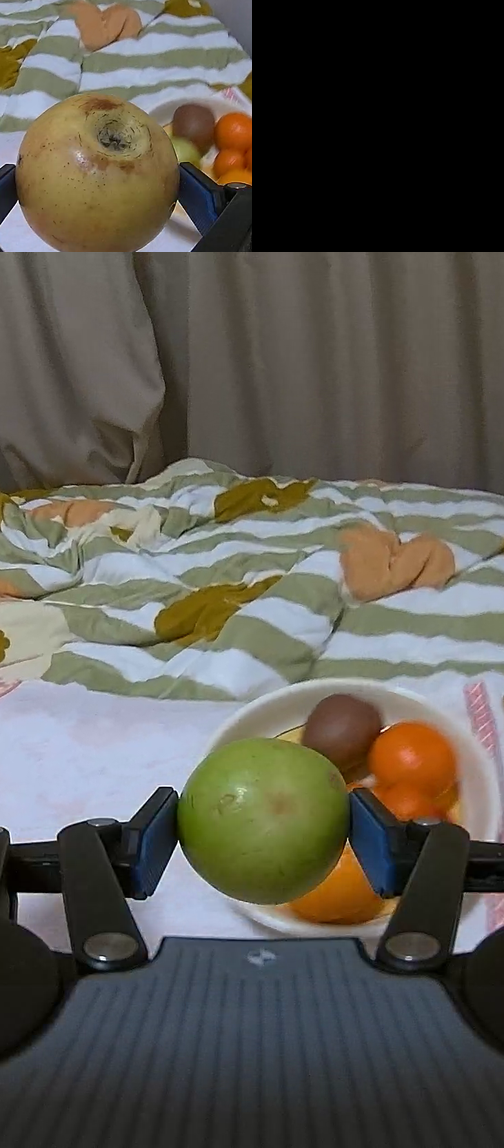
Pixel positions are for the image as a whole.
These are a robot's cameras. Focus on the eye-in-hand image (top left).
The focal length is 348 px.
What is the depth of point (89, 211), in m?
0.11
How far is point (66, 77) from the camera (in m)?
0.74
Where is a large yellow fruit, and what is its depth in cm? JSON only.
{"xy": [97, 176], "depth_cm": 11.2}
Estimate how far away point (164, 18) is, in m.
1.03
